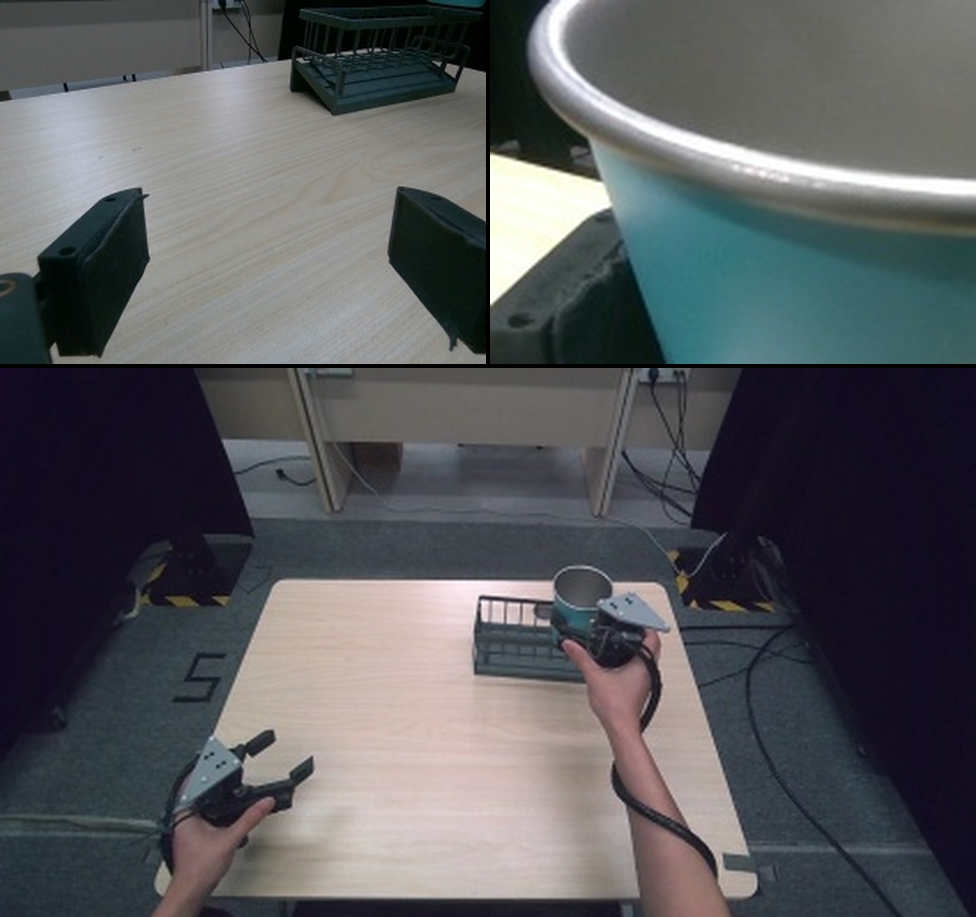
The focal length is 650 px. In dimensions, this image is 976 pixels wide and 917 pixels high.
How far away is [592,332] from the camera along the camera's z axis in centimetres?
7.5

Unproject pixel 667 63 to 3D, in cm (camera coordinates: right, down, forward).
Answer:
(-0.8, -1.6, 9.0)

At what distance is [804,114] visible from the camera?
0.112 m

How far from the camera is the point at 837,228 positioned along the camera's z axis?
42mm

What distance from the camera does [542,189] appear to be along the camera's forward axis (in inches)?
20.60

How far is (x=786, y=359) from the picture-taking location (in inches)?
2.12

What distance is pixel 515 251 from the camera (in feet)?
1.479

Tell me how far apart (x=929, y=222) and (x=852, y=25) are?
0.076 m

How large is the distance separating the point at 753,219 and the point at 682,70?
0.051m

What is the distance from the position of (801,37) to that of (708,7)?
0.73 inches

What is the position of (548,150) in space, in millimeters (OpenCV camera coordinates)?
(-413, -72, 1598)

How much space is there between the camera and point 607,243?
8.5cm

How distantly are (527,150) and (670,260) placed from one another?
5.337ft

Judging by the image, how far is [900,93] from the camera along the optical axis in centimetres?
11.4

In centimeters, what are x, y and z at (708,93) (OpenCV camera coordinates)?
(-0.3, -1.3, 9.7)

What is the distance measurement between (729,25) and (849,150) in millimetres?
34

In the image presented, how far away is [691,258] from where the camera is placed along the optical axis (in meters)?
0.054

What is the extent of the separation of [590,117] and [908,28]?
0.072 metres
